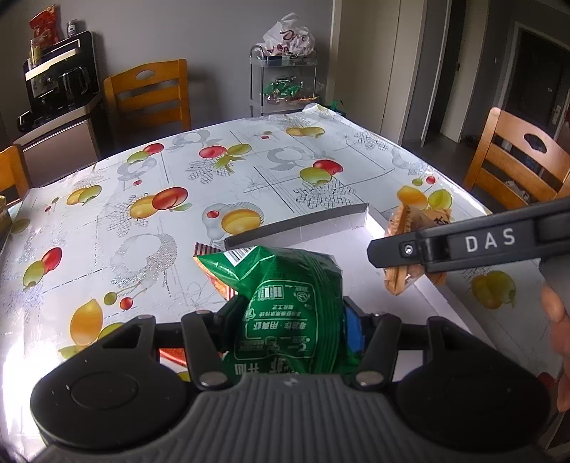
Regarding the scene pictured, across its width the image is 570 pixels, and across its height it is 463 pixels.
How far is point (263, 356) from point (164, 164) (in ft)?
1.560

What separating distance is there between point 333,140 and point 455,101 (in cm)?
317.2

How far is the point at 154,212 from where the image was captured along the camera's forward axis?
367 mm

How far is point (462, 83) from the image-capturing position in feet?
7.548

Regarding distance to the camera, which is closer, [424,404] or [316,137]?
[424,404]

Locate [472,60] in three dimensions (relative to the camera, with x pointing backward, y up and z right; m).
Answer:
(-2.029, 2.105, 2.182)

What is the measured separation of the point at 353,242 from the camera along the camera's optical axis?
331 millimetres

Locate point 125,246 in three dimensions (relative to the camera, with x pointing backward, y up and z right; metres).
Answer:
(-0.315, -0.013, -0.227)

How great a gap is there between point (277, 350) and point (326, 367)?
0.026m

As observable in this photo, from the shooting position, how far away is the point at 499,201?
0.755m

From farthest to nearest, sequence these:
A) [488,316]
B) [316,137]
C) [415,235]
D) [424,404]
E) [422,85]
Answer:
[422,85], [316,137], [488,316], [415,235], [424,404]

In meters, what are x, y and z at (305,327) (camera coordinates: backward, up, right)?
(-0.116, -0.041, 0.008)

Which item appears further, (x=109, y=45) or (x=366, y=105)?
(x=366, y=105)

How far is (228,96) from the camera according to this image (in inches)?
52.11

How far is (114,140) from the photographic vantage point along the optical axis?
106.8cm

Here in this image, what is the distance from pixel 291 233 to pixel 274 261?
0.178 metres

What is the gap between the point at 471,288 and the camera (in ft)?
0.916

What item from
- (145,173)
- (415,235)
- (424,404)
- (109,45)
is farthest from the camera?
(109,45)

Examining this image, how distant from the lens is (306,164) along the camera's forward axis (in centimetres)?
47.2

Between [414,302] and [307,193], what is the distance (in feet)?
0.753

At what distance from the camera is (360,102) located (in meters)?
2.028

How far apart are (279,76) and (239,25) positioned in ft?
1.272
